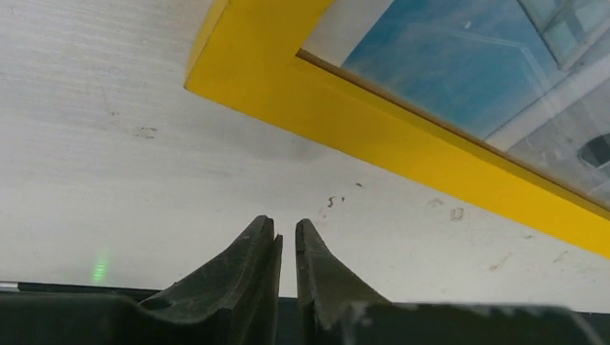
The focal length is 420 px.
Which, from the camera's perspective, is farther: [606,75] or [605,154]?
[605,154]

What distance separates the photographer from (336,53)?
12.1cm

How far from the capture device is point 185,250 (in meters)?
0.216

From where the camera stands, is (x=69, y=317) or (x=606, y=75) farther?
(x=606, y=75)

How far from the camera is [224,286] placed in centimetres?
8.4

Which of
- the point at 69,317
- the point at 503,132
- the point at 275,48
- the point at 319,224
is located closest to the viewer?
the point at 69,317

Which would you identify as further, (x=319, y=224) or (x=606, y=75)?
(x=319, y=224)

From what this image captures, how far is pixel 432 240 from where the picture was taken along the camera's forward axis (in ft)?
0.724

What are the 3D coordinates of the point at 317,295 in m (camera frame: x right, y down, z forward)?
(0.002, 0.023, 0.078)

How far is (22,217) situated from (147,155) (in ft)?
0.254

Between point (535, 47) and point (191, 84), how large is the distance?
10.0 cm

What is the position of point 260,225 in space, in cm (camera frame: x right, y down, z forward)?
(-1.4, 1.6, 13.0)

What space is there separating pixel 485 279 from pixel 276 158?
173 millimetres

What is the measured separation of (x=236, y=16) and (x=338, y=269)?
6.3cm

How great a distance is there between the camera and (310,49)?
0.394 ft

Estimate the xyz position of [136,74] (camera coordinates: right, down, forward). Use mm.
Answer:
(-52, -30, 130)

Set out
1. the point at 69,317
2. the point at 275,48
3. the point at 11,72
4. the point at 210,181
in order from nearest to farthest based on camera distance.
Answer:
the point at 69,317 < the point at 275,48 < the point at 11,72 < the point at 210,181

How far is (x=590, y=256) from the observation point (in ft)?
0.808

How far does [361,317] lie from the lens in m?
0.032

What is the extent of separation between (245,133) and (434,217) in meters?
0.105

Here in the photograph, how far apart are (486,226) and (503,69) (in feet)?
0.348

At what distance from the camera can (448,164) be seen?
14.4 centimetres

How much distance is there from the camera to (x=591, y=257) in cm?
24.6
